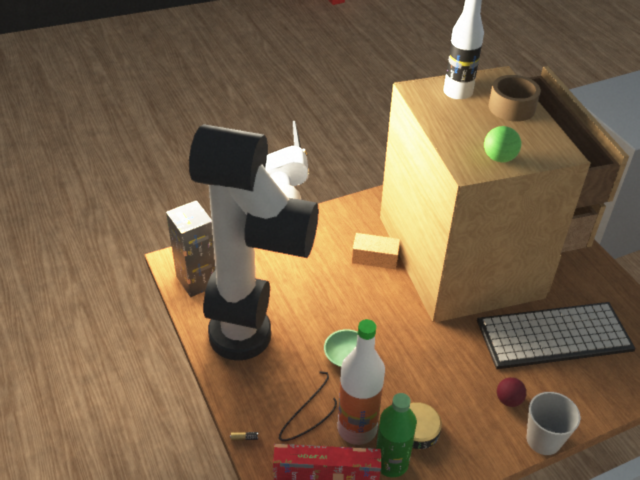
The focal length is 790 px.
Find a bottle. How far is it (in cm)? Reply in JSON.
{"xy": [396, 436], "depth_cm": 133.9}
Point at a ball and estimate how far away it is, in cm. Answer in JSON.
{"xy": [502, 144], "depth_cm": 143.5}
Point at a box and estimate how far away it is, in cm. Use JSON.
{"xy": [325, 463], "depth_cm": 135.0}
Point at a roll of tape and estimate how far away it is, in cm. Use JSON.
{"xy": [510, 105], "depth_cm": 155.3}
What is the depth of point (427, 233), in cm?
162.9
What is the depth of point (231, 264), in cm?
145.9
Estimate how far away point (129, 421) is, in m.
2.557
